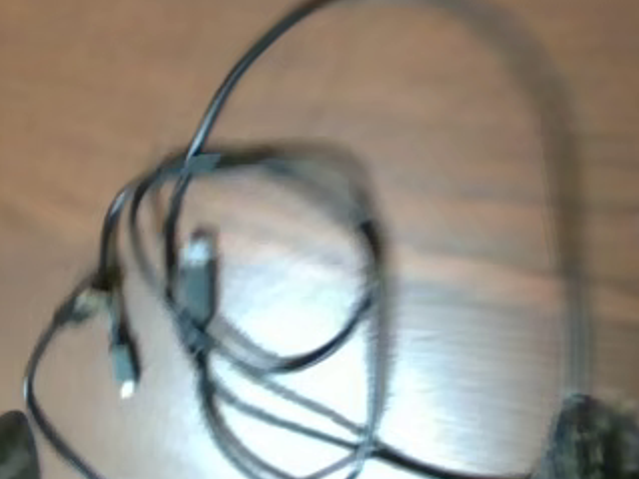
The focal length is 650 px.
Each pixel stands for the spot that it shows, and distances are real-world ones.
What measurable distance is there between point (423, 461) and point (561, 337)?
8.7 cm

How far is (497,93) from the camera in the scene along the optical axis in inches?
10.14

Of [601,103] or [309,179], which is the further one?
[309,179]

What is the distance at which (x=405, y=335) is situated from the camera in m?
0.29

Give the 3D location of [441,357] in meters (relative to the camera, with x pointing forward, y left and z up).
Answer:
(0.290, -0.053, -0.052)

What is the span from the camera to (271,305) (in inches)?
11.97

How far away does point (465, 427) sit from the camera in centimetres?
29.6

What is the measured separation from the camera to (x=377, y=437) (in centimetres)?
30.8

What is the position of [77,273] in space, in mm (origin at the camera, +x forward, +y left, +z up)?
(326, 125, -18)

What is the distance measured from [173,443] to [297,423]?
0.07 metres

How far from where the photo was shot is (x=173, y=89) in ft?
0.95

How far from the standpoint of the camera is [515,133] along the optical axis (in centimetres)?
26.0

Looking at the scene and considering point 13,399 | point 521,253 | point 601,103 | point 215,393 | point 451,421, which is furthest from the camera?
point 13,399

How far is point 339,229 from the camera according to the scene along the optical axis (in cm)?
28.7

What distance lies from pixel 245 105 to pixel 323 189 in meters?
0.05

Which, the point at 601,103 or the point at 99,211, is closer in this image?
the point at 601,103

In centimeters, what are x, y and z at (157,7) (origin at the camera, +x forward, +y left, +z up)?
(28.2, 7.2, 10.2)

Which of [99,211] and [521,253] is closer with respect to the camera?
[521,253]

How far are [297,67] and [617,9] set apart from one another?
12.2 centimetres

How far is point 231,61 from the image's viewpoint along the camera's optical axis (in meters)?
0.28

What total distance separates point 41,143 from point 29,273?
7.1 cm

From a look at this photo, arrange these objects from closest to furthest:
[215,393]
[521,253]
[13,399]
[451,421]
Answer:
[521,253]
[451,421]
[215,393]
[13,399]
